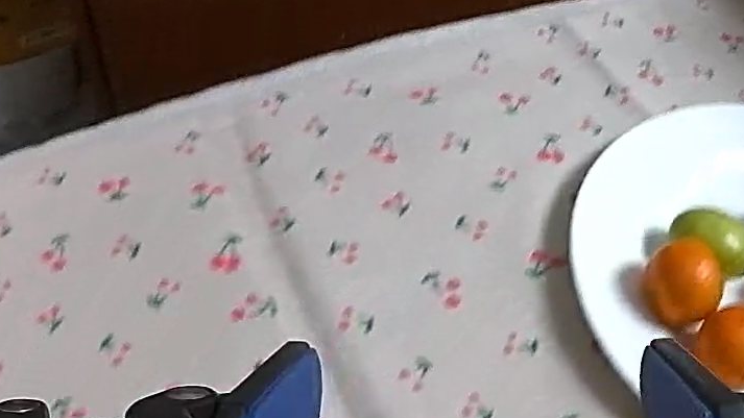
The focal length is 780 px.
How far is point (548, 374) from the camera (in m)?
0.28
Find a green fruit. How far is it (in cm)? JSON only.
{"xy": [721, 231], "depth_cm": 29.9}
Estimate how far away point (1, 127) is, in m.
0.51
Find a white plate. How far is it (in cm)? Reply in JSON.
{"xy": [733, 156], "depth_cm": 36.0}
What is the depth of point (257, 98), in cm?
36.3
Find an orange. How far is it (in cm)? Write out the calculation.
Position in the image: (680, 278)
Edge pixels: (666, 244), (699, 319)
Apparent size = √((699 - 666)² + (319 - 244)²) = 82 px
True size ≈ 3.1 cm
Depth = focal length · true size / apparent size = 780 · 3.1 / 82 = 29.5 cm
